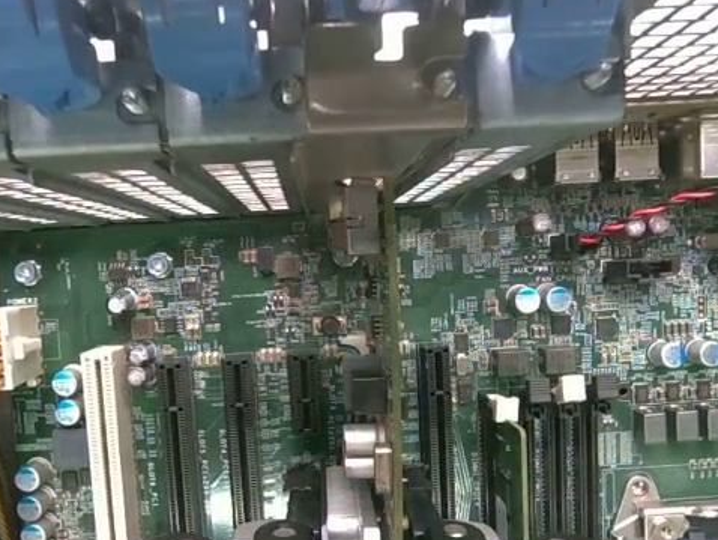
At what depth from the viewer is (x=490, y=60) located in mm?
80

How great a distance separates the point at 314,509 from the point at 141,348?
0.264 ft

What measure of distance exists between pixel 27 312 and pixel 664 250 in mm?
200

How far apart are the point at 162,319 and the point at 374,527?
10.1 centimetres

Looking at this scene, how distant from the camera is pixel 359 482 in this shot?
130 mm

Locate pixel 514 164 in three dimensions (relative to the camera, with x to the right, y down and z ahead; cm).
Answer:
(3.0, -2.0, 11.8)

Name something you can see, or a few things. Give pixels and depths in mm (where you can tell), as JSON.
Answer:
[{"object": "gpu", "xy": [394, 430]}, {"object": "motherboard", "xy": [233, 298], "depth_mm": 184}]

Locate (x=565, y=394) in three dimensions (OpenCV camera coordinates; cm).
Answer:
(6.0, 3.6, 17.3)

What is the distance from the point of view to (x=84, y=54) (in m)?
0.068

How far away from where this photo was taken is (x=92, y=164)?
8.4 cm

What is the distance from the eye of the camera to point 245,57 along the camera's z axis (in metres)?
0.069

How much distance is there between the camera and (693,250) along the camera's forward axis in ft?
0.642

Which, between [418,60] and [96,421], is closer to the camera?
[418,60]

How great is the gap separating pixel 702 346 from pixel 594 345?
3.1cm

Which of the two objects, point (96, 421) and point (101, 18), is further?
point (96, 421)

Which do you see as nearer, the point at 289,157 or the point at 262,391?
the point at 289,157

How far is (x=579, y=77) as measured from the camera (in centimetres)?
8.1

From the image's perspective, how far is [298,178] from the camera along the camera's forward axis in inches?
4.51
